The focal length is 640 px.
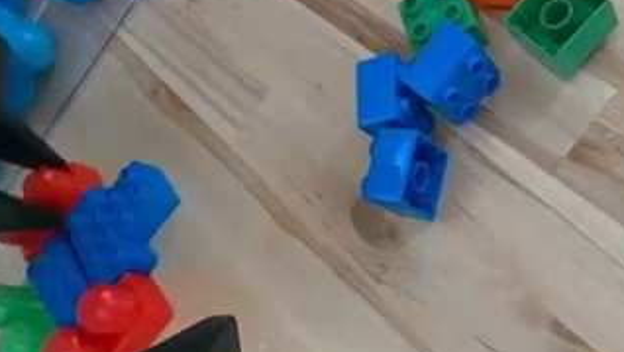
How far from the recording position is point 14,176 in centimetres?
49.6

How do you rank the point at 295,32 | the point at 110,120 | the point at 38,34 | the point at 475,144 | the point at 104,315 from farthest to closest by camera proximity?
the point at 38,34 → the point at 110,120 → the point at 295,32 → the point at 104,315 → the point at 475,144

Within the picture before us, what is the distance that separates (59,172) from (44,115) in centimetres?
10.6

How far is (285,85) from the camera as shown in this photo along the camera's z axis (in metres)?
0.36

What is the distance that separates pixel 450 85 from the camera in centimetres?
26.6

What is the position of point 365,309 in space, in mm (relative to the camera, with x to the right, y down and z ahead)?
(26, 62, 291)

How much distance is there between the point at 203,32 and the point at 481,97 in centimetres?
20.4

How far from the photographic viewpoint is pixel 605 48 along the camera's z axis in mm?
258

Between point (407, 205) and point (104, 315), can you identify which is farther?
point (104, 315)

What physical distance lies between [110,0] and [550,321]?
0.39 m

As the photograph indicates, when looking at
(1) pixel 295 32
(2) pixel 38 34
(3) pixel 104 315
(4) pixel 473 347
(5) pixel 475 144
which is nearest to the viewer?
(4) pixel 473 347

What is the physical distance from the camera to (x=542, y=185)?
25.7cm

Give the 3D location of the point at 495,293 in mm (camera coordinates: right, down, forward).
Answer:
(77, 49, 256)

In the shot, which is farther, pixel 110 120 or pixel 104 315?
pixel 110 120

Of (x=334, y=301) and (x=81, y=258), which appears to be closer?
(x=334, y=301)

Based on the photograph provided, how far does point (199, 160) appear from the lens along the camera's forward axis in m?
0.39

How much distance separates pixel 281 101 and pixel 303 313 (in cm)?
12.0

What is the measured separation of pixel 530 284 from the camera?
0.814ft

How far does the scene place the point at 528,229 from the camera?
0.838 feet

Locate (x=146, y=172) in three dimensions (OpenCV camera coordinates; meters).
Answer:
(-0.092, -0.001, 0.380)

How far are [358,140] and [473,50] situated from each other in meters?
0.08

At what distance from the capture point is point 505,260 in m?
0.26

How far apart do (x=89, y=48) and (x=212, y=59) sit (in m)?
0.13
